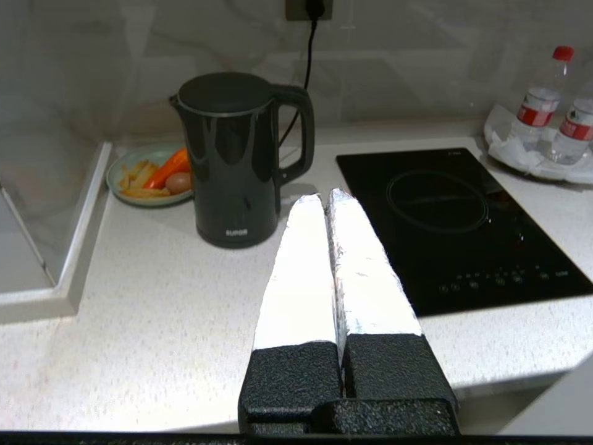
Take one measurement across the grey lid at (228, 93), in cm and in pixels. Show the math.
Physical span ≈ 12.7 cm
Edges: (178, 93), (272, 93)
Span in the image = 272 − 178 = 94 px
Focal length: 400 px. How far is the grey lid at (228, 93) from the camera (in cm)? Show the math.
Depth = focal length × physical span ÷ span in the image = 400 × 12.7 ÷ 94 = 54.0 cm
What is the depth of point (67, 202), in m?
0.599
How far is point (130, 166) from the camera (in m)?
0.807
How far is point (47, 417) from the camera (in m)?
0.449
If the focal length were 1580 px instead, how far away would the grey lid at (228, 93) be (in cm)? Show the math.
Depth = focal length × physical span ÷ span in the image = 1580 × 12.7 ÷ 94 = 213.5 cm
